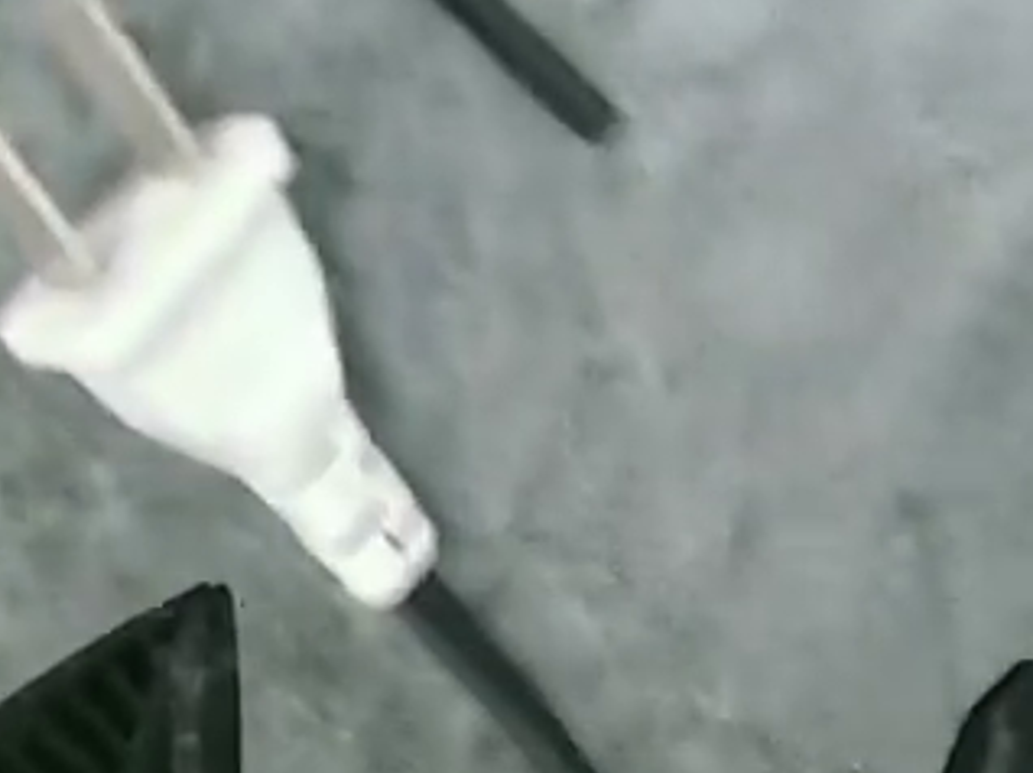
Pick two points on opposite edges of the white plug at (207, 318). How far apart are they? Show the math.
True size ≈ 2.2 cm
Endpoints: (131, 427), (287, 207)
Apparent size = sqrt((287 - 131)^2 + (427 - 207)^2) = 270 px
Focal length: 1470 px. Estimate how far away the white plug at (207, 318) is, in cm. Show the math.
Depth = focal length * true size / apparent size = 1470 * 2.2 / 270 = 12.0 cm
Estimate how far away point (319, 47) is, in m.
0.111
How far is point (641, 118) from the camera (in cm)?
11.4
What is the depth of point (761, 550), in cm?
13.5
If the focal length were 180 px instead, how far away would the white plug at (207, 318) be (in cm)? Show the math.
Depth = focal length * true size / apparent size = 180 * 2.2 / 270 = 1.5 cm
